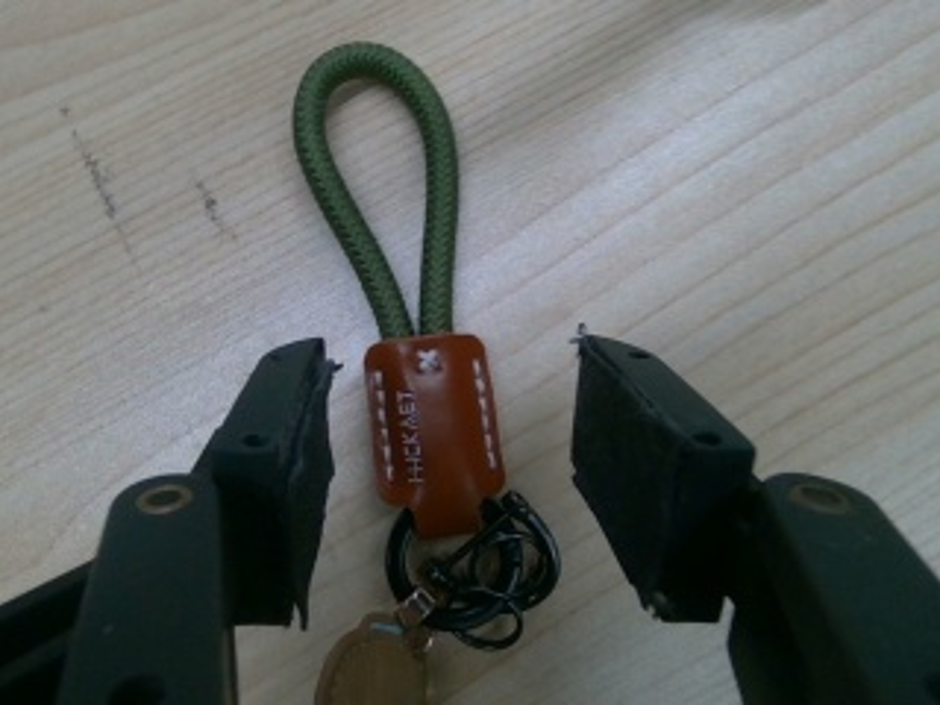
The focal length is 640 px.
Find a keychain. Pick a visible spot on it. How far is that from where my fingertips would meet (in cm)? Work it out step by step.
Where the fingertips would meet: at (445, 389), depth ≈ 11.2 cm
Keychain: at (468, 588), depth ≈ 12.7 cm
Forward = object depth - fingertip depth = 12.7 - 11.2 = 1.5 cm
Right of the fingertips ≈ 0.6 cm
Down from the fingertips ≈ 4.1 cm
Total distance = √(forward² + right² + down²) = √(1.5² + 0.6² + 4.1²) = 4.4 cm
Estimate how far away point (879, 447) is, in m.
0.129
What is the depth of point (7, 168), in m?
0.146
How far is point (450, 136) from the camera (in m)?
0.135
